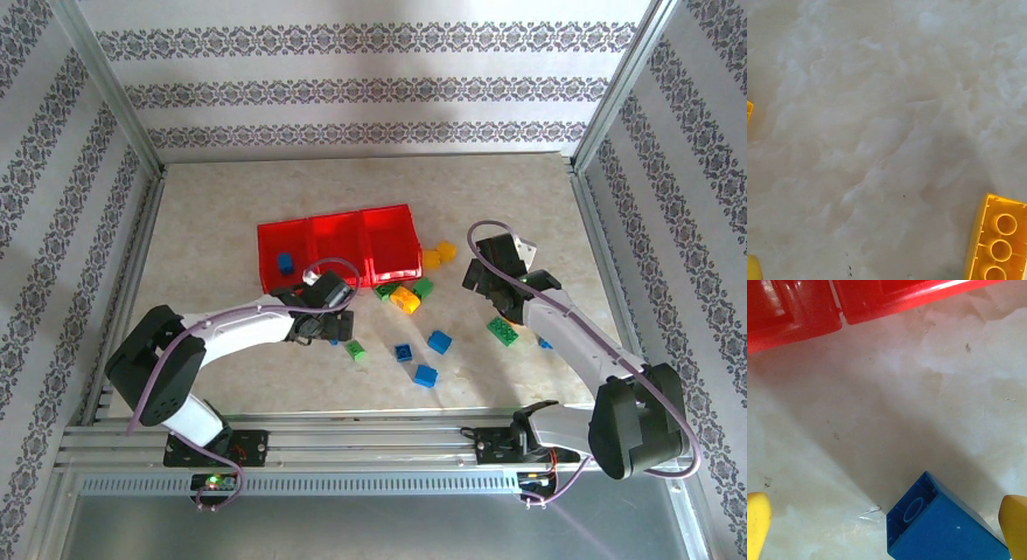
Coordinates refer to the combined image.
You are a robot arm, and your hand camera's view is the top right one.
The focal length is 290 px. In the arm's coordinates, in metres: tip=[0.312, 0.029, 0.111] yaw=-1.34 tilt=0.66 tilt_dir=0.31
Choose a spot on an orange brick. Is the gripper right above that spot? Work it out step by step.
Orange brick: at (999, 252)
Where the gripper would land: (910, 245)
Error right in the picture: about 0.056 m
Error up in the picture: about -0.004 m
Picture right, in the arm's axes = (cos(yaw), sin(yaw)) = (cos(-1.34), sin(-1.34)) = (0.229, -0.973)
Picture up, in the arm's axes = (-sin(yaw), cos(yaw)) = (0.973, 0.229)
Move = error right * picture right + error up * picture up = 0.056 * (0.229, -0.973) + (-0.004) * (0.973, 0.229) = (0.009, -0.055) m
Target = tip + move = (0.312, 0.029) + (0.009, -0.055) = (0.321, -0.026) m
Length of the move = sqrt(0.009^2 + (-0.055)^2) = 0.056 m
Lined up (within 0.02 m)? 0.056 >= 0.02, so no
